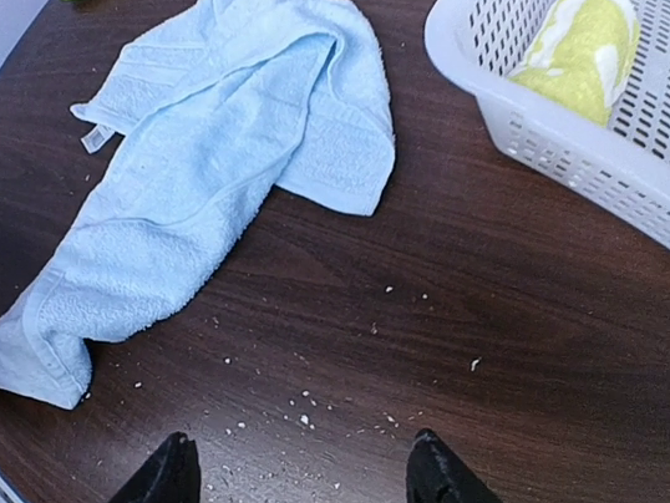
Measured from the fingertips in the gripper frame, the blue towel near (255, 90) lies 3.0 cm to the left, 6.0 cm up and 24.3 cm forward.
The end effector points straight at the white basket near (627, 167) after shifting 12.4 cm to the right and 5.8 cm up.
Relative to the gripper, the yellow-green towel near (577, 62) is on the right.
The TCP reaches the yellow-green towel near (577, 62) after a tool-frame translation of 15.3 cm to the right, 9.6 cm up and 14.3 cm forward.
